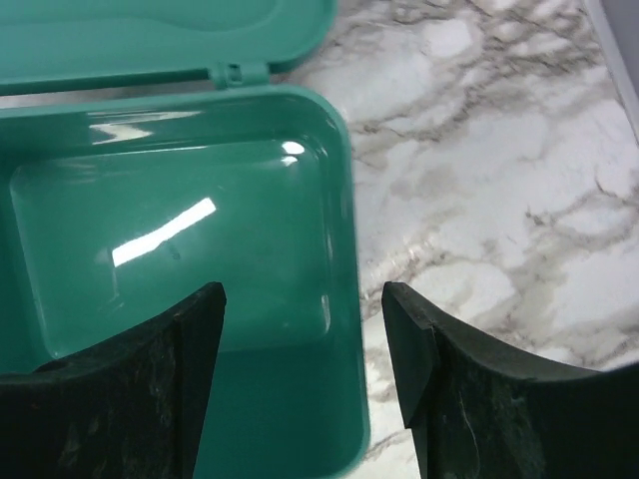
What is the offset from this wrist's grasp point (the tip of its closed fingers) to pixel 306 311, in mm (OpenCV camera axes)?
(-4, 31, 128)

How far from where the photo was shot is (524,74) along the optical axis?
256mm

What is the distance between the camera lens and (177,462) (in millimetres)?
98

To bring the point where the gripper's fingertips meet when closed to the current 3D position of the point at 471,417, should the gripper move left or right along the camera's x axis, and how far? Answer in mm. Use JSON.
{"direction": "right", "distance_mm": 33}

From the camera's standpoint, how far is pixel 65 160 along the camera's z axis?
250mm

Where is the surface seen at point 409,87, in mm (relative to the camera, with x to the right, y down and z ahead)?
(57, -100, 254)

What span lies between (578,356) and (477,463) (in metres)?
0.281

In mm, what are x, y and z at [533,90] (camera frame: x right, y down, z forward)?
(141, -100, 258)

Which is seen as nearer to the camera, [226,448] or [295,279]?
[226,448]

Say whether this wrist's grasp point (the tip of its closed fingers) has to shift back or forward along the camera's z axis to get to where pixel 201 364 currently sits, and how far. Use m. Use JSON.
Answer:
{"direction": "back", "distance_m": 0.030}

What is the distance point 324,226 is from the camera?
266 mm

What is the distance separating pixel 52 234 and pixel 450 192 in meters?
0.268

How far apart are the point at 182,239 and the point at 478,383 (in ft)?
0.760

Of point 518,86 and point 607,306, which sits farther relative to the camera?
point 607,306

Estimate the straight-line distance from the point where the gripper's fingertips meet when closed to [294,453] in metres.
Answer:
0.090

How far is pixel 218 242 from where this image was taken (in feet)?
0.869

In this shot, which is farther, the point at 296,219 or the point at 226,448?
the point at 296,219

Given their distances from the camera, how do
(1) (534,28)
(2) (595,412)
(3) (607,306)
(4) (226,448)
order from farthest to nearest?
(3) (607,306) > (1) (534,28) > (4) (226,448) > (2) (595,412)

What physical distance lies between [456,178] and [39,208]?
0.911 ft

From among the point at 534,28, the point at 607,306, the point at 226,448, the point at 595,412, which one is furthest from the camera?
the point at 607,306

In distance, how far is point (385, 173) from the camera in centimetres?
26.3

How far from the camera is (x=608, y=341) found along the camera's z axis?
0.293 meters

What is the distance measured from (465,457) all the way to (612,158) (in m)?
0.278

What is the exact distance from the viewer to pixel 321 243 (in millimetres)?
269

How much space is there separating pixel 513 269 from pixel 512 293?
0.059ft

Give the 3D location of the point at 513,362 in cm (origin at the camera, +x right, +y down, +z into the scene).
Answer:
(3.6, 2.2, 7.2)

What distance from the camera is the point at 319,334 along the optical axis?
0.279m
